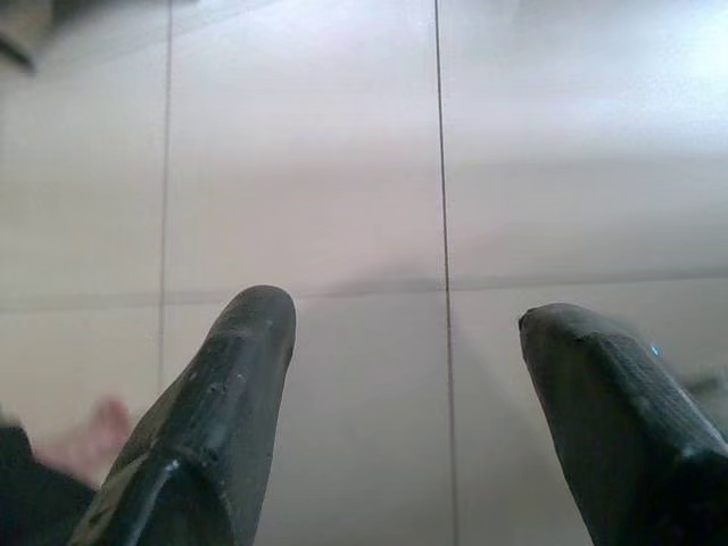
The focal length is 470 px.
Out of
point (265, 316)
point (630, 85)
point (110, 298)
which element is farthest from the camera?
point (110, 298)

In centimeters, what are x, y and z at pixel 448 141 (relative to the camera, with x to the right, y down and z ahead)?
(12.6, -20.3, 66.4)

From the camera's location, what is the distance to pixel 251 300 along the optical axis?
0.087 meters

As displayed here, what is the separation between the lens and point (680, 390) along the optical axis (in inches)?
2.42

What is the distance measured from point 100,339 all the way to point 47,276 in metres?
0.193

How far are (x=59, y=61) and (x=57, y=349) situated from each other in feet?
1.998

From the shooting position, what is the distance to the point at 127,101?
86.2cm

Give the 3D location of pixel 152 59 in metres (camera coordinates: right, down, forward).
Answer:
(-0.404, -0.423, 0.855)

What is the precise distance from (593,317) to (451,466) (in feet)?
2.112

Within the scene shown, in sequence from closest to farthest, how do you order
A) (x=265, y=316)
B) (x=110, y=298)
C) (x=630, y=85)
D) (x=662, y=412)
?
(x=662, y=412), (x=265, y=316), (x=630, y=85), (x=110, y=298)

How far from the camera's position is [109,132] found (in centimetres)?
86.8

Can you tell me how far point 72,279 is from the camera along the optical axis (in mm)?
861

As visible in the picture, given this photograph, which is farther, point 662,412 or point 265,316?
point 265,316

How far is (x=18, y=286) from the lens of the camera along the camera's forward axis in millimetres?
900

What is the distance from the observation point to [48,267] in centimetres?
88.2

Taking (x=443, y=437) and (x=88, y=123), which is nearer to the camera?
(x=443, y=437)

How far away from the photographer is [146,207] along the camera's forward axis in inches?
32.59

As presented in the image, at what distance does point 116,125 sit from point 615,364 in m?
0.999

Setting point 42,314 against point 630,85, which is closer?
point 630,85

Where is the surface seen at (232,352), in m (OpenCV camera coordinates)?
(-0.019, 0.011, 0.067)

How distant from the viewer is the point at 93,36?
36.16 inches

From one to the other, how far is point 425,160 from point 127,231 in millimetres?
561

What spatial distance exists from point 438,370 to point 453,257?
164 mm
